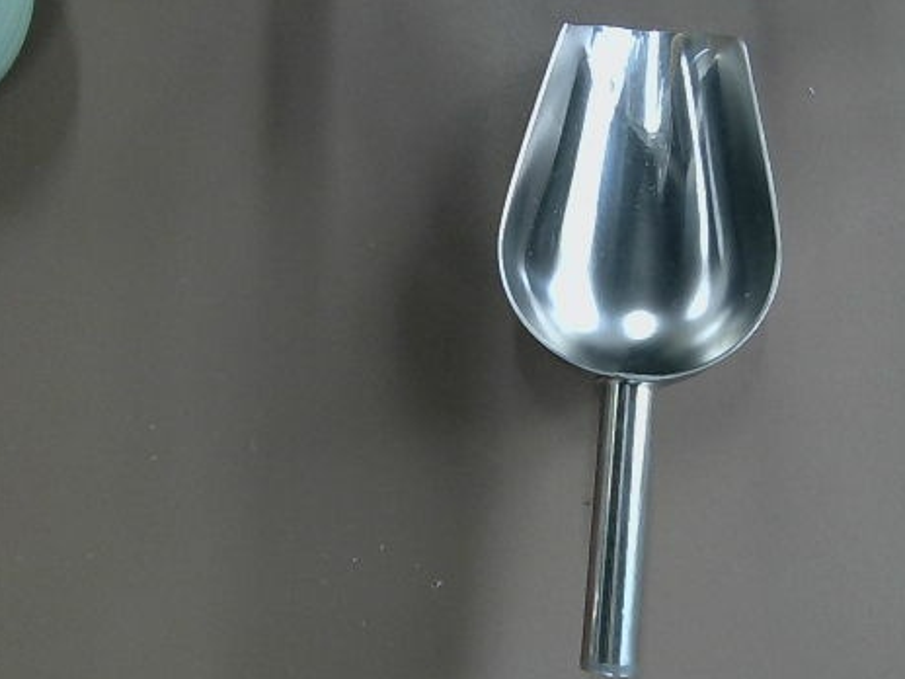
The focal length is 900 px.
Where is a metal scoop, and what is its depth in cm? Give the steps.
Location: (638, 239)
Opposite edges: (639, 32), (639, 584)
Size in the image = 584 - 32 = 552 px
Physical size ≈ 20.4 cm
Distance = focal length · physical size / size in the image = 900 · 20.4 / 552 = 33.3 cm
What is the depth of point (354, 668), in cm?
33.9
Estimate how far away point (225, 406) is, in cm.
35.0
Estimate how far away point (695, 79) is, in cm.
33.7
